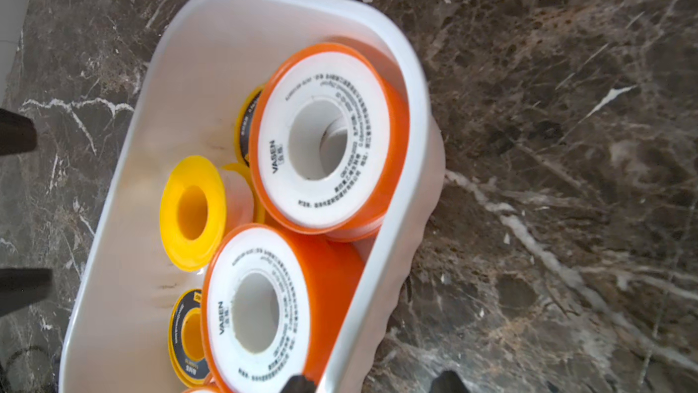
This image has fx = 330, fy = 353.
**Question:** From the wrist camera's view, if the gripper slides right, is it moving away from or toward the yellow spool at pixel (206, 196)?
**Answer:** away from

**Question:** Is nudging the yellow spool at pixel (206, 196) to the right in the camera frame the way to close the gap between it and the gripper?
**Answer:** yes

